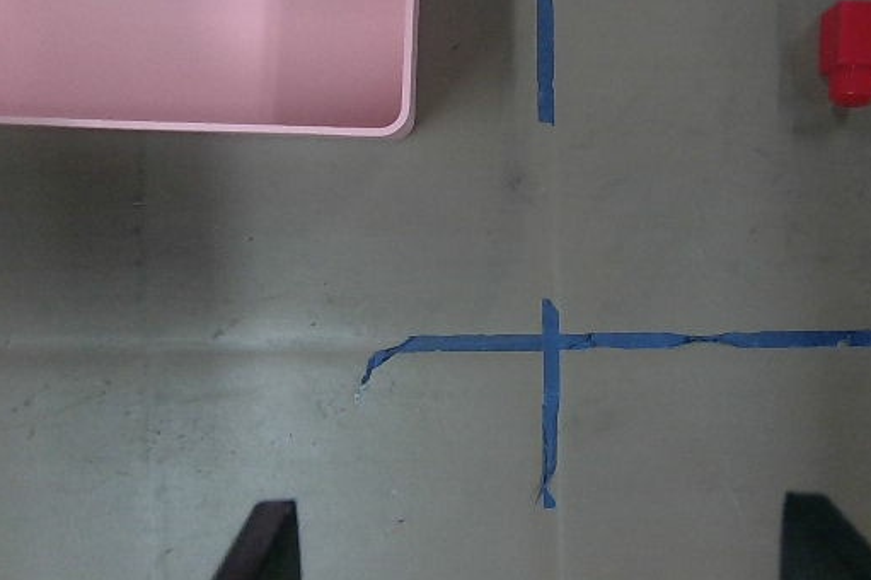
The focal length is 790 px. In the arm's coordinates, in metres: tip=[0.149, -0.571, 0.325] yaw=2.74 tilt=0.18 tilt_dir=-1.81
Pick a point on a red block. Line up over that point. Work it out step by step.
Red block: pixel (858, 50)
Where the gripper would land: (516, 357)
Error right in the picture ≈ 0.198 m
Error up in the picture ≈ 0.174 m
Picture right, in the arm's axes = (cos(yaw), sin(yaw)) = (cos(2.74), sin(2.74)) = (-0.920, 0.391)
Picture up, in the arm's axes = (-sin(yaw), cos(yaw)) = (-0.391, -0.920)
Move = error right × picture right + error up × picture up = 0.198 × (-0.920, 0.391) + 0.174 × (-0.391, -0.920) = (-0.250, -0.083) m
Goal = tip + move = (0.149, -0.571) + (-0.250, -0.083) = (-0.101, -0.654) m
Distance to move = √((-0.250)² + (-0.083)²) = 0.263 m
Already lined up (within 0.02 m)? 0.263 ≥ 0.02, so no
